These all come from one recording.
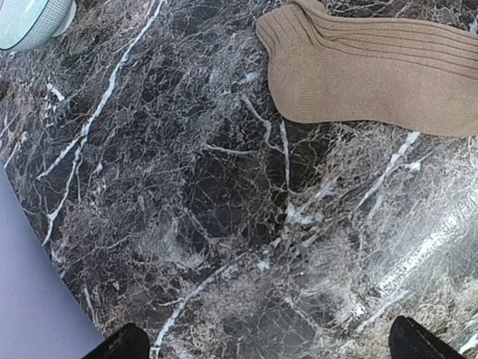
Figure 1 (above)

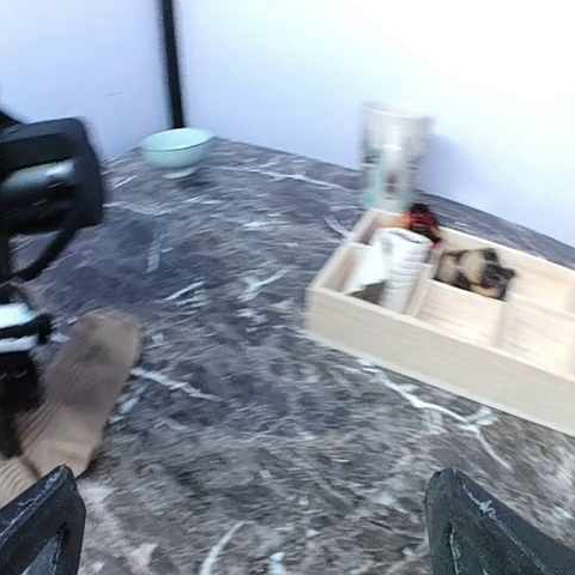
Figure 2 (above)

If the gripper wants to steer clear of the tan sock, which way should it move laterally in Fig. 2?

Right

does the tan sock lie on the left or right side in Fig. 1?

Right

